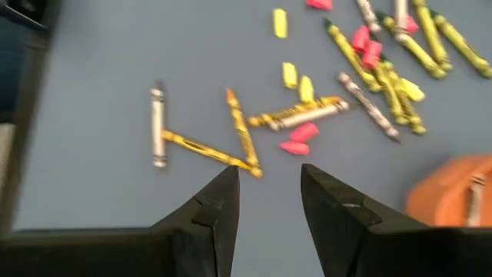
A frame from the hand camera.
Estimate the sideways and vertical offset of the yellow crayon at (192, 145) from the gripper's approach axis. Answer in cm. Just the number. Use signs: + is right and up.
-6.4, -3.9
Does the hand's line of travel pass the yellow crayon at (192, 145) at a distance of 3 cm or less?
No.
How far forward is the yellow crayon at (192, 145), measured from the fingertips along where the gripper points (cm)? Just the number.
13.7
